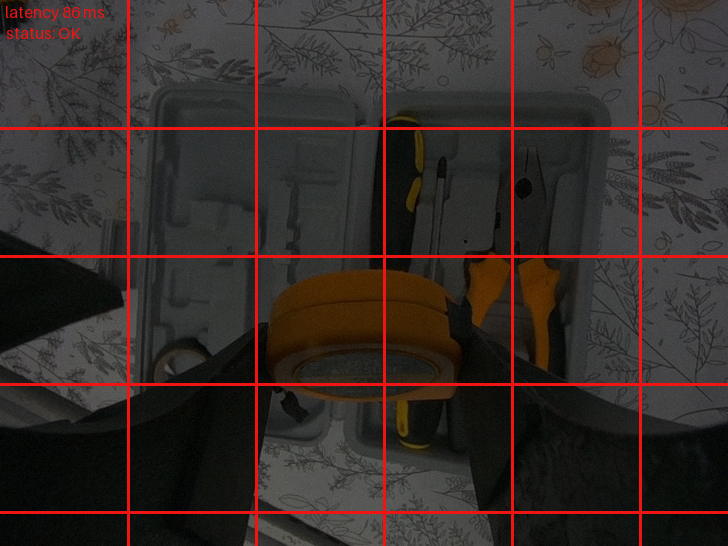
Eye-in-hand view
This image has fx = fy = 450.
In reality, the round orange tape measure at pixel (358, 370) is 0.050 m wide.
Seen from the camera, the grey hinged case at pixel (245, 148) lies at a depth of 0.276 m.
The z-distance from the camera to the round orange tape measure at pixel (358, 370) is 0.128 m.
